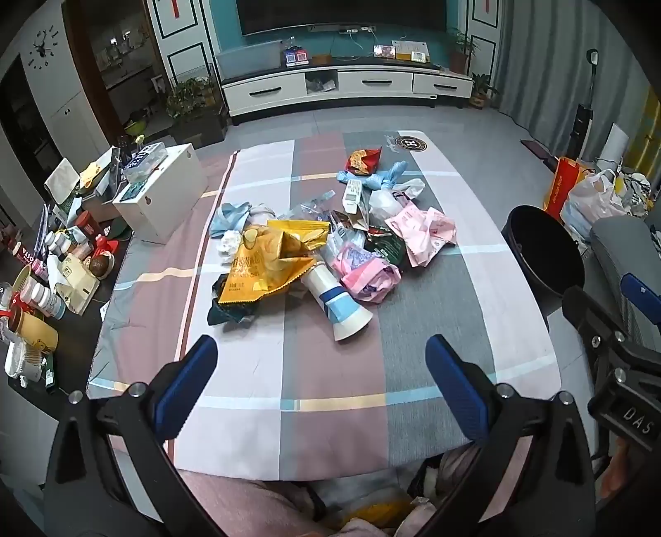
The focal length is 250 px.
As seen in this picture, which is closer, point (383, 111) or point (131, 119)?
point (383, 111)

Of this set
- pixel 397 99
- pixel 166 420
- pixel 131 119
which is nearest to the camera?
pixel 166 420

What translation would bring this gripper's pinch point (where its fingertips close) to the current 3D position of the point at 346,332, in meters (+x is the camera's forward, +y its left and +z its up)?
(0.138, -0.030, -0.039)

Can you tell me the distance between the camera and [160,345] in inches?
12.41

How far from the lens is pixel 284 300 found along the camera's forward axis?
1.141ft

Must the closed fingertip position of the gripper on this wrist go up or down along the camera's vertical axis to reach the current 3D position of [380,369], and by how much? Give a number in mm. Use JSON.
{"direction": "down", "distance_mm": 91}

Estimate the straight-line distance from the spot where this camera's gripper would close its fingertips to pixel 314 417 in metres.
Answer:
0.189

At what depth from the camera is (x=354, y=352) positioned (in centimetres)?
29.8

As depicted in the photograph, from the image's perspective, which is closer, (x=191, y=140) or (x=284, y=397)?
(x=284, y=397)

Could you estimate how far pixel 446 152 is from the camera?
1281 mm

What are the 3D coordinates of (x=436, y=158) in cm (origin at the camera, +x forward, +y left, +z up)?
(52.4, -27.9, 25.7)

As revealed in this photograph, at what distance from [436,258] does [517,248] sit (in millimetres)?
164

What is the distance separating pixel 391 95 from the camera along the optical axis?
162.7cm

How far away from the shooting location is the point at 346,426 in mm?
246

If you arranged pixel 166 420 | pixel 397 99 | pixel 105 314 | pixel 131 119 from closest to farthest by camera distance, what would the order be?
pixel 166 420, pixel 105 314, pixel 397 99, pixel 131 119

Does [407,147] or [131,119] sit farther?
[131,119]

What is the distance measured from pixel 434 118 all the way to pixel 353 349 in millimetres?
1981

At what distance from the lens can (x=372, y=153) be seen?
0.477m

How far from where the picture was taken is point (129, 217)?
381 millimetres

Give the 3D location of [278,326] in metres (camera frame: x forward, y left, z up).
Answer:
(0.326, 0.055, -0.081)

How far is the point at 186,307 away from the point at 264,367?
0.527 ft

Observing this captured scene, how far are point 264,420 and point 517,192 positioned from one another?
60.43 inches

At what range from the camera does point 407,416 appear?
24.4cm

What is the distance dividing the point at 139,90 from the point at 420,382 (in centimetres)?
395.0

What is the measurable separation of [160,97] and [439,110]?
11.866ft

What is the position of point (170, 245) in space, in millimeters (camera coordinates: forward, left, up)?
(427, 286, 38)

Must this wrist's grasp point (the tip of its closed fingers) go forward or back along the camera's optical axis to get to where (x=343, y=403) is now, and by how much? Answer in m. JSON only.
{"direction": "forward", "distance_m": 0.132}
